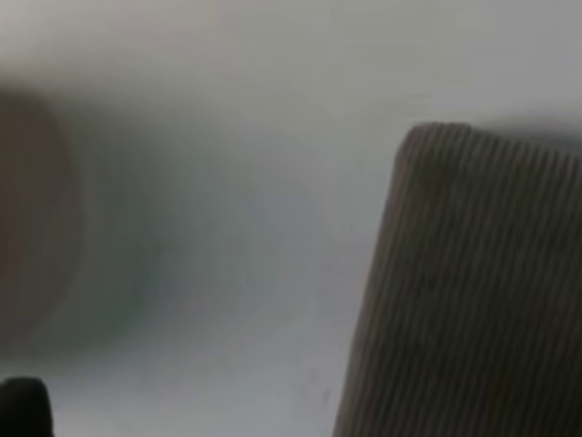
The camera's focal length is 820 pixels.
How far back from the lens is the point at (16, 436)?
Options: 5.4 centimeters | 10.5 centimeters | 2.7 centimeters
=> 10.5 centimeters
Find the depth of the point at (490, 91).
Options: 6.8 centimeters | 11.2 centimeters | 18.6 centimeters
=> 18.6 centimeters
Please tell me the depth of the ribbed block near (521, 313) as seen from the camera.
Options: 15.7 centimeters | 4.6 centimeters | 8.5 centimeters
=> 15.7 centimeters
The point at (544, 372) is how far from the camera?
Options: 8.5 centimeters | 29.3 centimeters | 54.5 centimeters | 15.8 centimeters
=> 15.8 centimeters
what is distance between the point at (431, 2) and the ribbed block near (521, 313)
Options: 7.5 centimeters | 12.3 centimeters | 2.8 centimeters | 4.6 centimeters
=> 7.5 centimeters
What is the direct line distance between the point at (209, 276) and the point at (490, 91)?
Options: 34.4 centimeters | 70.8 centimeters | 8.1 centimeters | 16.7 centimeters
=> 8.1 centimeters
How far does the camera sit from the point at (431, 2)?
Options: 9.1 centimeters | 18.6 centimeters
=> 18.6 centimeters
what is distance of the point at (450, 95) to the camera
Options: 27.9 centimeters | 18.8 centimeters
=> 18.8 centimeters
